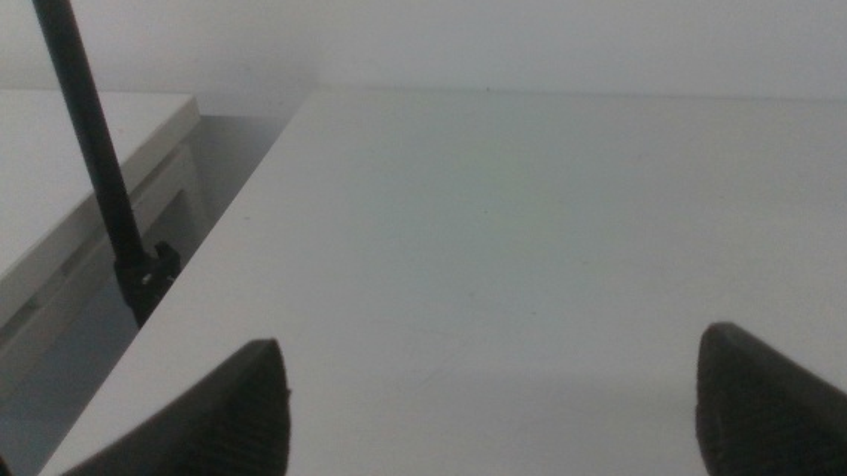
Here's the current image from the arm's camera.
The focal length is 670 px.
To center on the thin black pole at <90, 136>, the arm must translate left.
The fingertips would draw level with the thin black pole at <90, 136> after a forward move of 12.5 inches.
